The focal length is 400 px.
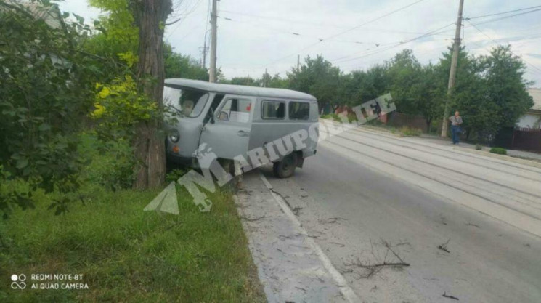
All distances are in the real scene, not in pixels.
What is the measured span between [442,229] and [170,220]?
4306 millimetres

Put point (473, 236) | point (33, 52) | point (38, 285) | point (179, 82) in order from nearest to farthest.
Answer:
point (33, 52) < point (38, 285) < point (473, 236) < point (179, 82)

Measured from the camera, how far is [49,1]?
251cm

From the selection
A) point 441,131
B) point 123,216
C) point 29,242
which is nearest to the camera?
point 29,242

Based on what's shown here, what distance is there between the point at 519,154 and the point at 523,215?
16.1 m

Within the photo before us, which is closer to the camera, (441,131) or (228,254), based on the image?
(228,254)

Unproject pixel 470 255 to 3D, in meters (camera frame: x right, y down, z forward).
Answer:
(2.73, 1.42, 5.43)

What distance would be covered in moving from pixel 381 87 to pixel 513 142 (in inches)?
643

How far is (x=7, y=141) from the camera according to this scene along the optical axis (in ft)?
7.38

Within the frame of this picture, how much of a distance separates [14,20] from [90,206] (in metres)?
3.58

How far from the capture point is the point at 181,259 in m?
4.16

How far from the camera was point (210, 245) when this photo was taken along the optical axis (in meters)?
4.59

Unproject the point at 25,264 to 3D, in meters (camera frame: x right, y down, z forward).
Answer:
(-2.38, 1.10, 3.86)

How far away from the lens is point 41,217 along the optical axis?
16.3 ft

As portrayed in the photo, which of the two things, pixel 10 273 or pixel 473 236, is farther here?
pixel 473 236

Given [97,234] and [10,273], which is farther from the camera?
[97,234]

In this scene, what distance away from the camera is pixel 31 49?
97.5 inches

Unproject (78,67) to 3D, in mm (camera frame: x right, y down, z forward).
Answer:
(-1252, -545, 2596)

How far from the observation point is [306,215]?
6852 millimetres

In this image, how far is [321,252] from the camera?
5.16m

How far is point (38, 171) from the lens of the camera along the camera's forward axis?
2262 millimetres

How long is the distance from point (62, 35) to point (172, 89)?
5.69 metres

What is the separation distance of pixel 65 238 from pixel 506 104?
24.7m
